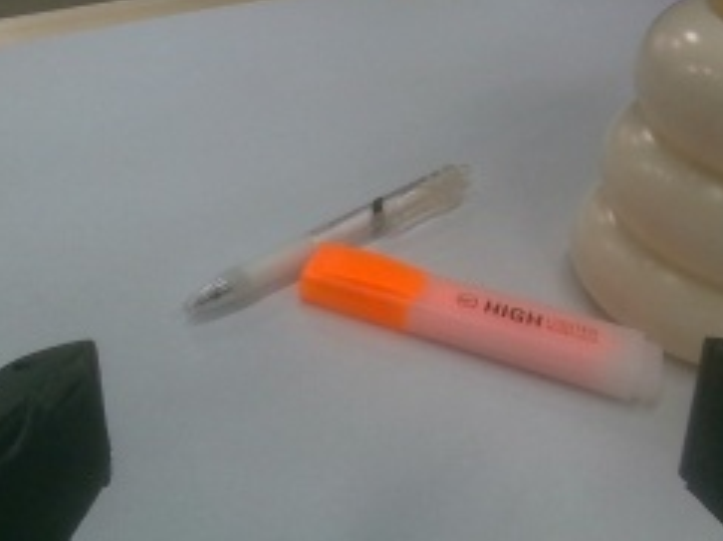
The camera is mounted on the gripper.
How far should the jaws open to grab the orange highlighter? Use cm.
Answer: Looks like 2 cm.
